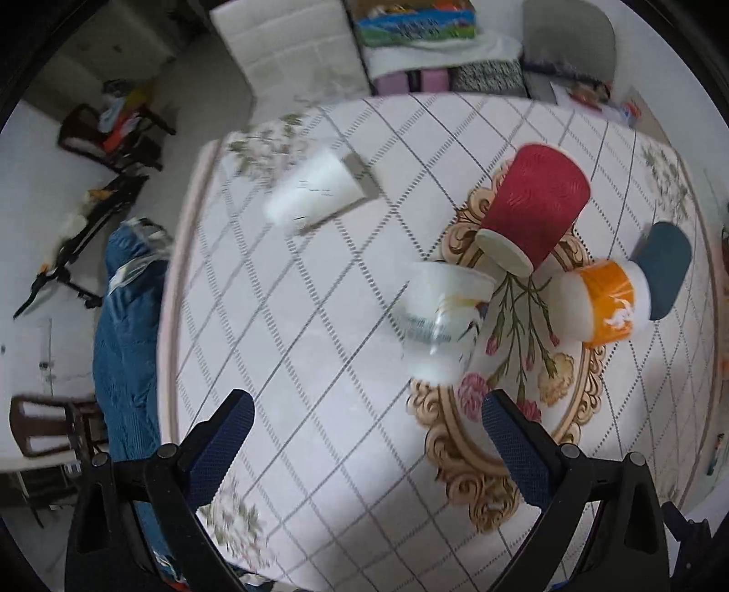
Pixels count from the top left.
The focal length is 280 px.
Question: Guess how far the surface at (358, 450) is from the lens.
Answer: Depth: 25.8 centimeters.

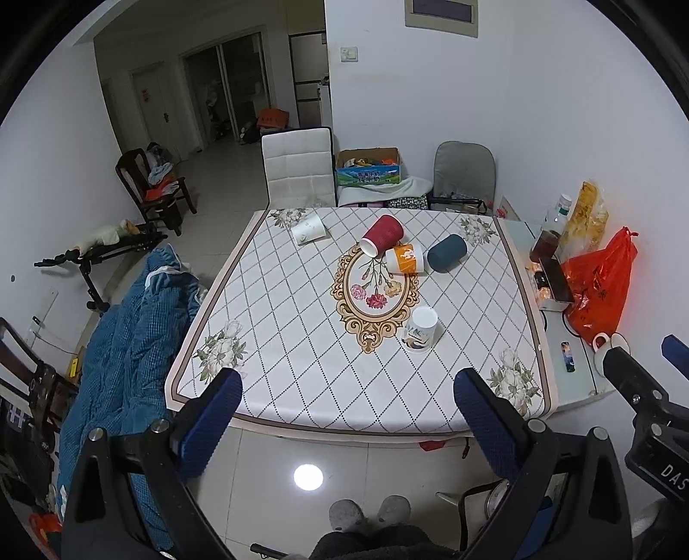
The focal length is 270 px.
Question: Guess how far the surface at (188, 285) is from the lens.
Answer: Depth: 108.5 centimeters.

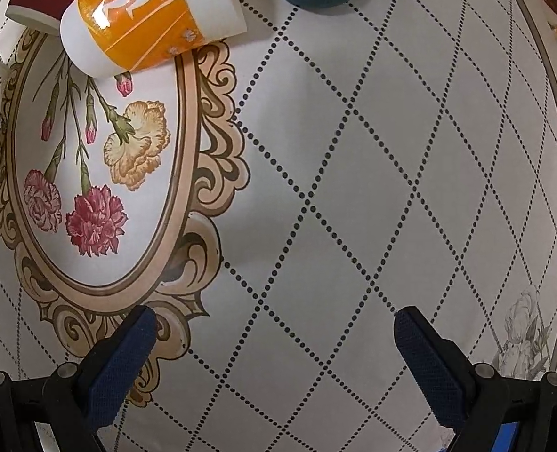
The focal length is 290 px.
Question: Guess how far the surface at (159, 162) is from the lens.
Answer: Depth: 15.9 centimeters.

